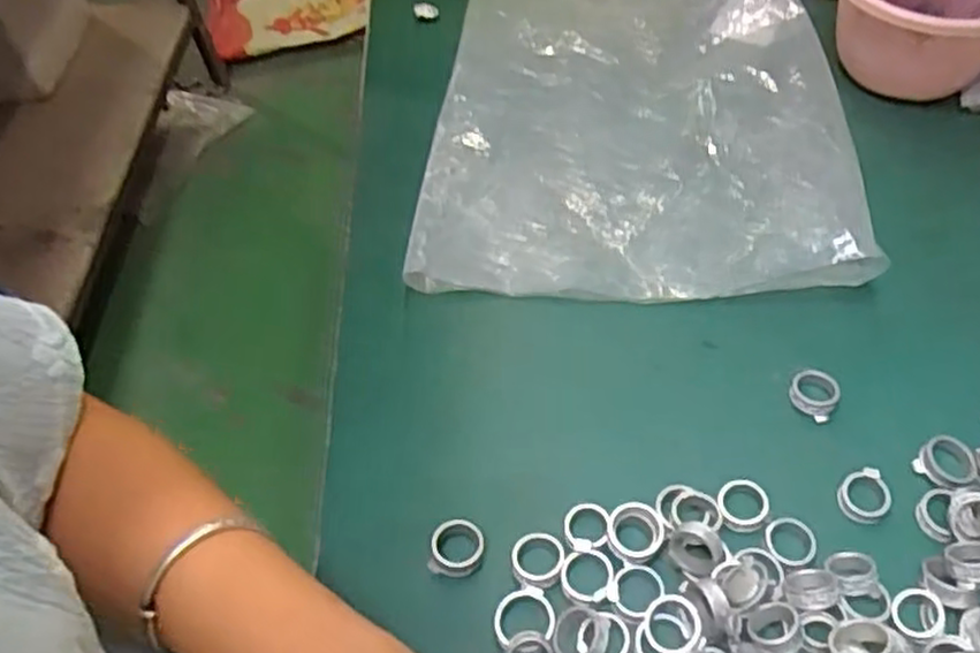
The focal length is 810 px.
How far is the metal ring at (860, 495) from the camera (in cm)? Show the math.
Opposite edges: (864, 467), (864, 524)
Real size ≈ 2.9 cm
Size in pixels = 524 - 467 = 57 px
Distance from the camera = focal length × real size / size in pixels = 810 × 2.9 / 57 = 41.2 cm
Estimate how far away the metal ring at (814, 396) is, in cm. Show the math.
Opposite edges: (790, 380), (837, 407)
Real size ≈ 3.1 cm
Size in pixels = √((837 - 790)² + (407 - 380)²) = 54 px
Distance from the camera = focal length × real size / size in pixels = 810 × 3.1 / 54 = 46.5 cm
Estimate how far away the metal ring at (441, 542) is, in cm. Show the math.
Opposite edges: (457, 518), (457, 577)
Real size ≈ 2.9 cm
Size in pixels = 577 - 518 = 59 px
Distance from the camera = focal length × real size / size in pixels = 810 × 2.9 / 59 = 39.8 cm
